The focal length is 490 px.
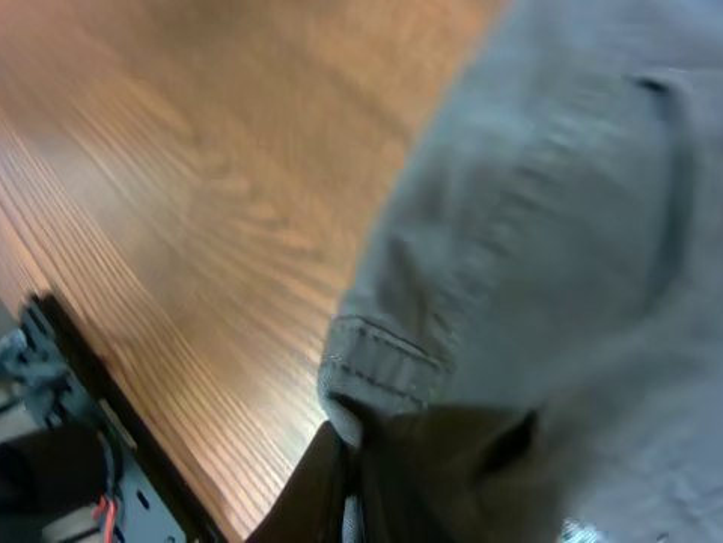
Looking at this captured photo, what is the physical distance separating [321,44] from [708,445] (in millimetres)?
290

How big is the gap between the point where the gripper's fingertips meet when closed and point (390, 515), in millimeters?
37

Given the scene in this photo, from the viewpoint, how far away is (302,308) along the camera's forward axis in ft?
1.02

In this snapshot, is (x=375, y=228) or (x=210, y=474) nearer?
(x=375, y=228)

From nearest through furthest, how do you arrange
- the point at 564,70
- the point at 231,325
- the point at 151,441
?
1. the point at 564,70
2. the point at 231,325
3. the point at 151,441

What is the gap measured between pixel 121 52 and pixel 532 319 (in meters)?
0.37

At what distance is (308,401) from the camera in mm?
310

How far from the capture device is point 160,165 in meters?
0.36

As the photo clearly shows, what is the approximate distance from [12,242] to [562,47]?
19.18 inches

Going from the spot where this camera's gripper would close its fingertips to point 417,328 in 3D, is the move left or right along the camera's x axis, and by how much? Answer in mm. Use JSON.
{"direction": "right", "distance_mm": 32}

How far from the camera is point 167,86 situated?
36.0cm

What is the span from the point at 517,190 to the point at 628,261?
6.0 centimetres

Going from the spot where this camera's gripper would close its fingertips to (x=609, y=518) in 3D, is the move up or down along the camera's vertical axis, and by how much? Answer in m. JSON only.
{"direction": "down", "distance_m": 0.079}

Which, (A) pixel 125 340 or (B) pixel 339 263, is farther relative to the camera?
(A) pixel 125 340

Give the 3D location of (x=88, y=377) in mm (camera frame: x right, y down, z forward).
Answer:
(-214, 83, 375)

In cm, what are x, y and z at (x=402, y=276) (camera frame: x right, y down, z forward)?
(2.2, 0.3, 26.4)

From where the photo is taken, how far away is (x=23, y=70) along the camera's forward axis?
0.44 m

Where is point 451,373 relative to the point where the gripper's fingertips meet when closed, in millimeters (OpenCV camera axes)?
(48, 18, 159)

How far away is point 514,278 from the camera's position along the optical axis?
241mm

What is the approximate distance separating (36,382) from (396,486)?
0.43m

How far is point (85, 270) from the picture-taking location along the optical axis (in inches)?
15.97

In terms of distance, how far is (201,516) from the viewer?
0.35 metres

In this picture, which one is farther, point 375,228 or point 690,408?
point 375,228

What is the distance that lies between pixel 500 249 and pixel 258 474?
0.22m

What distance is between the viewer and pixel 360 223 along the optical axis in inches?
11.49

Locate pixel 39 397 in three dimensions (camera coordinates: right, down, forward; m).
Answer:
(-0.261, 0.102, 0.388)

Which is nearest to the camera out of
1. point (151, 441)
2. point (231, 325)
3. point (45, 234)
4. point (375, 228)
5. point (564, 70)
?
point (564, 70)
